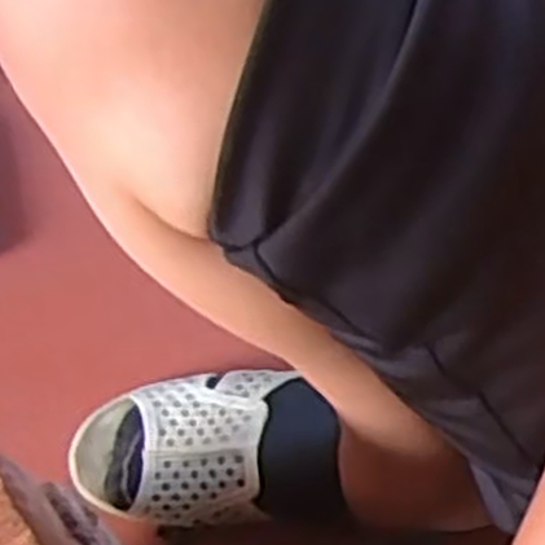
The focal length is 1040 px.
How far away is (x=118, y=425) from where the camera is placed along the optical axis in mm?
615

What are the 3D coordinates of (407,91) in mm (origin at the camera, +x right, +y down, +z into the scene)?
(33, -44, 251)

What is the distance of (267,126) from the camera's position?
0.26m

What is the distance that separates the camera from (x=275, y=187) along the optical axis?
0.26m

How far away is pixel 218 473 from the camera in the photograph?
1.899 feet

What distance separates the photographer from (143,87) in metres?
0.26

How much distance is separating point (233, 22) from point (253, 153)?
34 millimetres

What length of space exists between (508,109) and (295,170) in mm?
61

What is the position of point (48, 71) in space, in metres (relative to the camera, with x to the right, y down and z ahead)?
(-0.057, -0.051, 0.268)

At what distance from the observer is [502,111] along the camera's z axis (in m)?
0.27

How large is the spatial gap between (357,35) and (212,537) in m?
0.42

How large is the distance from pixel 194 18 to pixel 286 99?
0.096 ft

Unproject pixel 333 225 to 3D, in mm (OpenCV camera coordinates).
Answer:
(16, -12, 268)

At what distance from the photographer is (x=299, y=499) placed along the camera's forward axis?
57.7 cm

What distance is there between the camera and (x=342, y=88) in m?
0.25

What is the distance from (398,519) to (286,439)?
7.5 cm

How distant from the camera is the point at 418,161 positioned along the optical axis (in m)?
0.26
